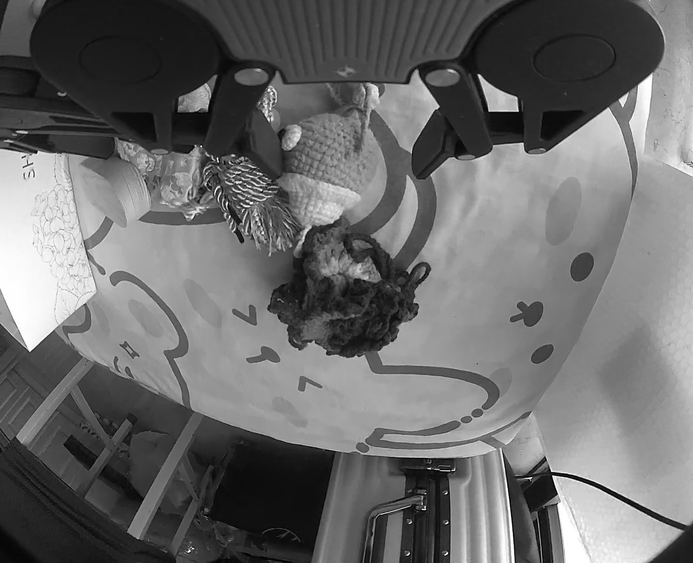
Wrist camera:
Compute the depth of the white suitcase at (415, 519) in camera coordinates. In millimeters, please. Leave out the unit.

254

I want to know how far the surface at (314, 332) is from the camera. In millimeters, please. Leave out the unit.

181

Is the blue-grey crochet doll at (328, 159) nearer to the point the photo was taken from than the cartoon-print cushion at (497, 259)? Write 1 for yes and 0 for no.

1

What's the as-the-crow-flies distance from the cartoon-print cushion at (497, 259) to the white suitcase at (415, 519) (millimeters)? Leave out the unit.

296

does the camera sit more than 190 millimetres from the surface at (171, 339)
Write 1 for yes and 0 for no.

1

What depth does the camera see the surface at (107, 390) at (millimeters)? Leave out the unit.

751

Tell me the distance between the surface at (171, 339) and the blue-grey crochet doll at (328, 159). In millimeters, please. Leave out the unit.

267

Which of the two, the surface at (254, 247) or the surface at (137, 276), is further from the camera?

surface at (137, 276)

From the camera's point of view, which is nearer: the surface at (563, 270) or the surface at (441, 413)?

surface at (563, 270)

